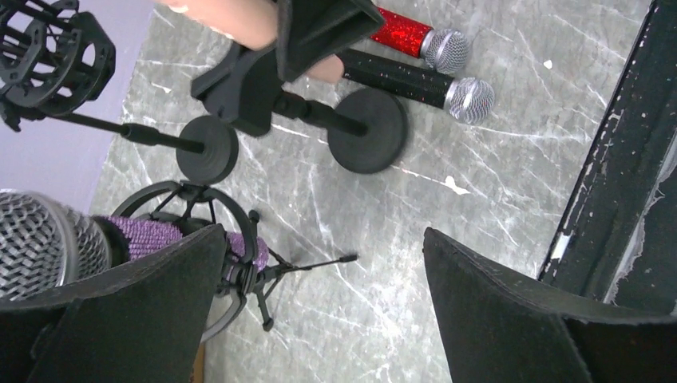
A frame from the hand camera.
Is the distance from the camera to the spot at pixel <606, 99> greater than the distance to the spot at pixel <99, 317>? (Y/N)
Y.
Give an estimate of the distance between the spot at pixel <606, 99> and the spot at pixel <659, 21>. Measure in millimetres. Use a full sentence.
The Euclidean distance from the spot at pixel <606, 99> to the spot at pixel <659, 21> measures 93 mm.
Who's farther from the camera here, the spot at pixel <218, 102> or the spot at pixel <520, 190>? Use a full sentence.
In terms of distance to the camera, between the spot at pixel <218, 102> and the spot at pixel <520, 190> the larger belongs to the spot at pixel <520, 190>.
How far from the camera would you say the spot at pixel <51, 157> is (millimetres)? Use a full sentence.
The image puts the spot at pixel <51, 157> at a depth of 552 mm.
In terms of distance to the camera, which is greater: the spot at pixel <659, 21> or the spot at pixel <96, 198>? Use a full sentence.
Comparing how far the spot at pixel <659, 21> and the spot at pixel <96, 198> are from the camera, the farther is the spot at pixel <96, 198>.
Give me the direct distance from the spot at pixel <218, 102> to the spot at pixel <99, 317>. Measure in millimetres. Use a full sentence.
A straight line from the spot at pixel <218, 102> to the spot at pixel <99, 317> would be 192 mm long.
